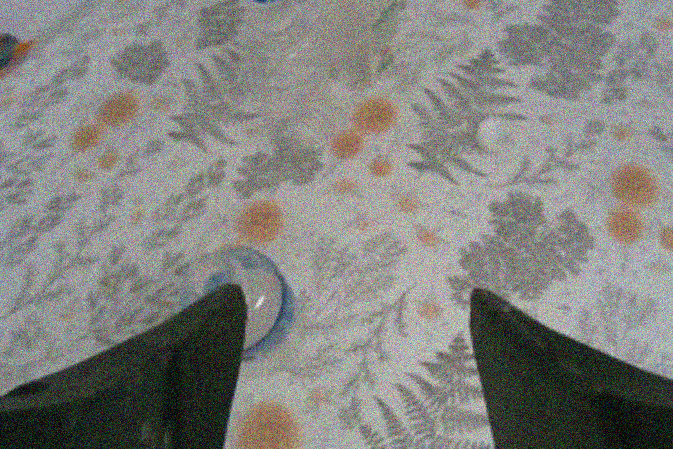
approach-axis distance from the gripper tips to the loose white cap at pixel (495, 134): 27 cm
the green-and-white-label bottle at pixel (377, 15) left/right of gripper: right
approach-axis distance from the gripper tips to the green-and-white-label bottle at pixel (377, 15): 31 cm
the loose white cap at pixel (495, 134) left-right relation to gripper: right
